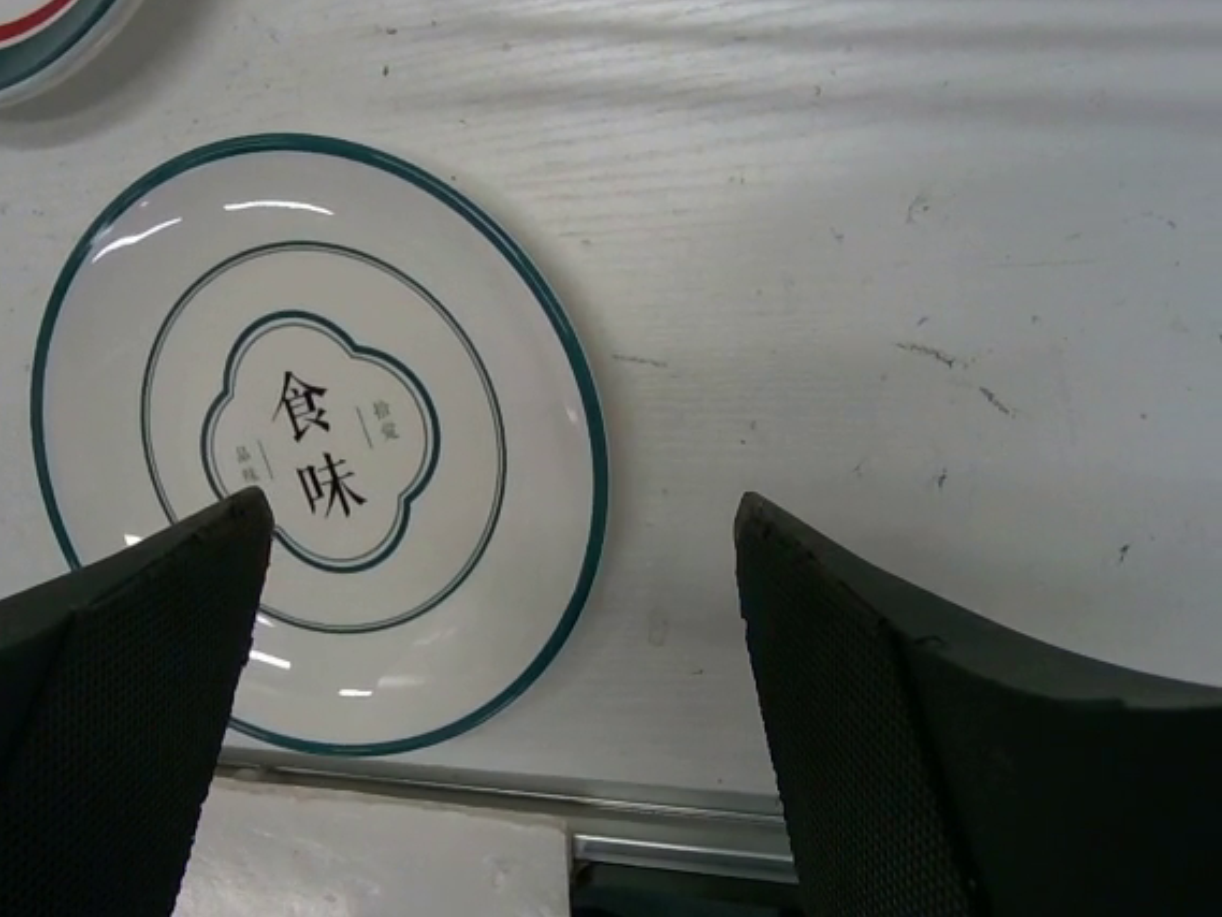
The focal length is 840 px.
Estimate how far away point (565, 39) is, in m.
0.239
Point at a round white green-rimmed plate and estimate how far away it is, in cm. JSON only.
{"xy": [288, 316], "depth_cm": 27.7}
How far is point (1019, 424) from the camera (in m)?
0.229
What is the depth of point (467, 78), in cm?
24.9
